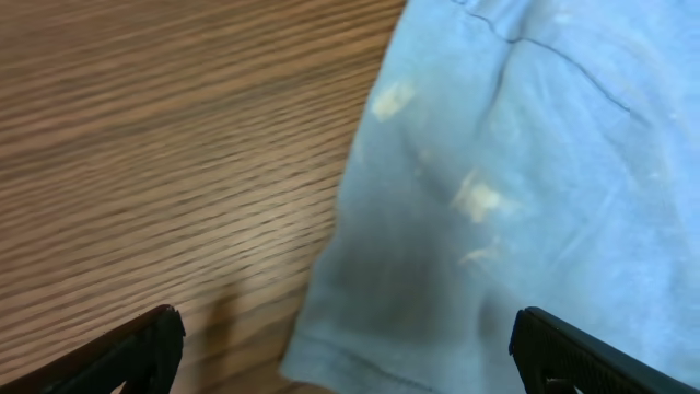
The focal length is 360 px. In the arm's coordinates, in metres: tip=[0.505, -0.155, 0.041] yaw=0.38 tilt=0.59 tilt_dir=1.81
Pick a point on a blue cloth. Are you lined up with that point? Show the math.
Blue cloth: at (518, 198)
Where the gripper would land: (336, 302)
Gap right in the image ≈ 0.071 m
Gap up in the image ≈ 0.041 m
Image right, in the arm's axes = (cos(yaw), sin(yaw)) = (cos(0.38), sin(0.38)) = (0.929, 0.371)
Image up, in the arm's axes = (-sin(yaw), cos(yaw)) = (-0.371, 0.929)
Move = gap right × image right + gap up × image up = 0.071 × (0.929, 0.371) + 0.041 × (-0.371, 0.929) = (0.051, 0.064) m
Target = tip + move = (0.505, -0.155) + (0.051, 0.064) = (0.556, -0.091) m
Distance to move = √(0.051² + 0.064²) = 0.082 m
Lined up (within 0.02 m)? 0.082 ≥ 0.02, so no
